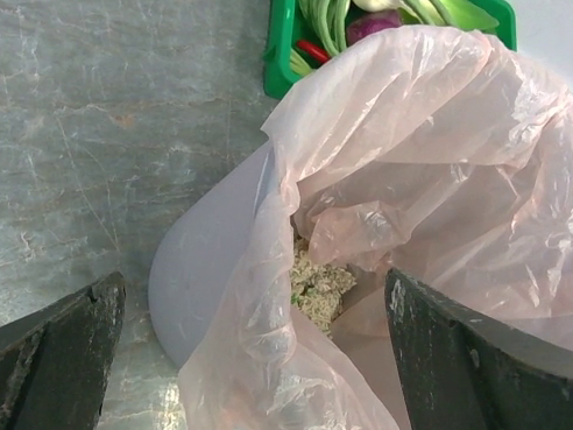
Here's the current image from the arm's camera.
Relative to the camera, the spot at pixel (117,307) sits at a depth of 14.2 centimetres.
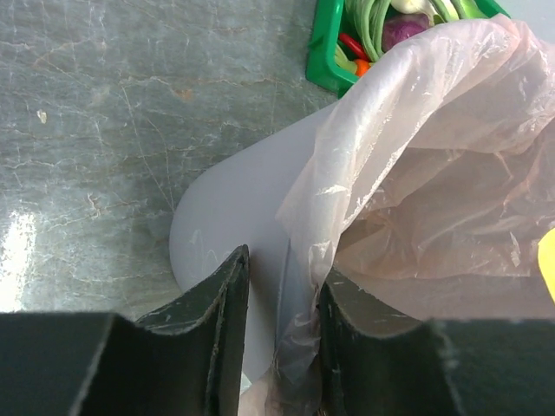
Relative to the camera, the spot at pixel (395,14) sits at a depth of 43.9 centimetres.
